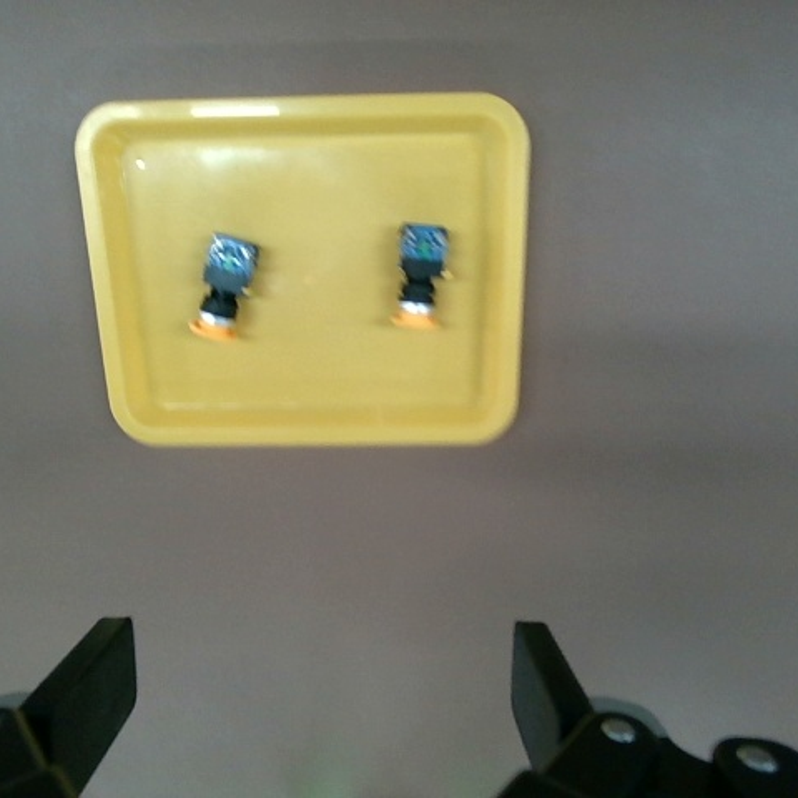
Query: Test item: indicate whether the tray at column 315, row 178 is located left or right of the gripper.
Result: Left.
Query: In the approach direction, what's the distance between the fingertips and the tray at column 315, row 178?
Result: 36.3 centimetres.
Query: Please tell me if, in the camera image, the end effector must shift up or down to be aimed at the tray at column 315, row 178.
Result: Up.
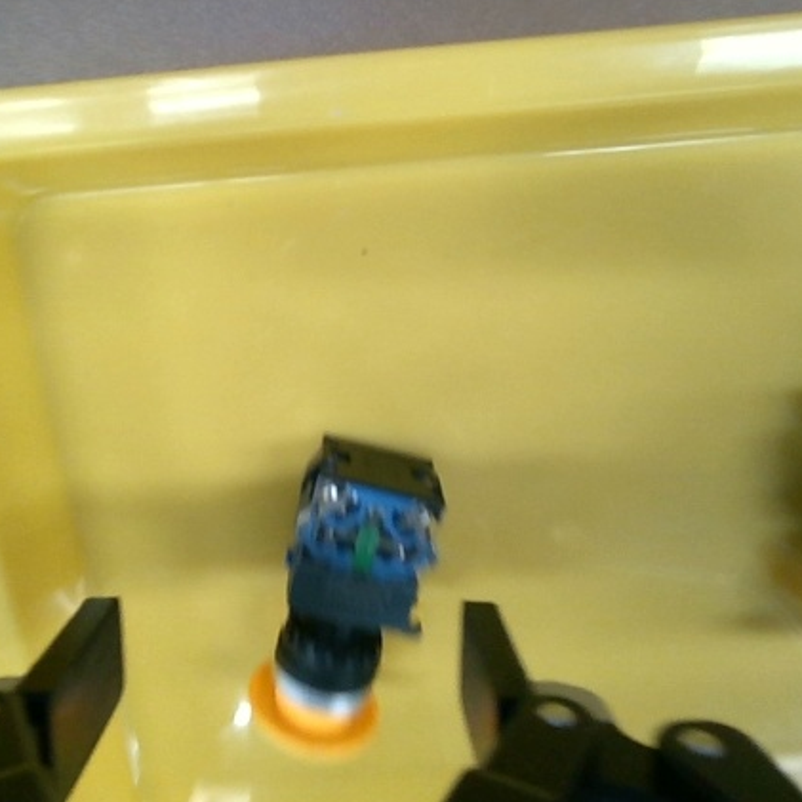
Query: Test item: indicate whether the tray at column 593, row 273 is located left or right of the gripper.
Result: Right.
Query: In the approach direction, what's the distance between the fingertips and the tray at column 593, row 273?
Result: 4.3 centimetres.
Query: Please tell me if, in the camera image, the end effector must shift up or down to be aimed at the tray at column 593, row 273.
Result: Up.
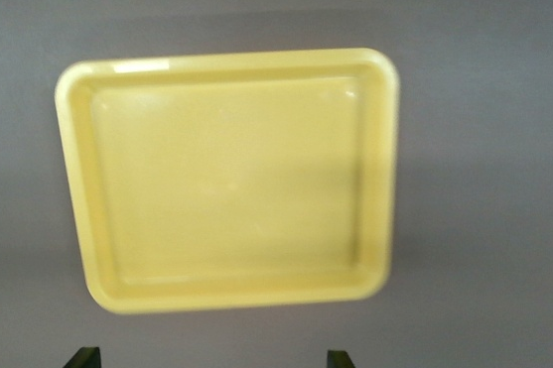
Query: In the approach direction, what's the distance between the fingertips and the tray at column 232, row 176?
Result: 26.9 centimetres.
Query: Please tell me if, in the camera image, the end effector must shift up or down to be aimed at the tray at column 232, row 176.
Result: Up.
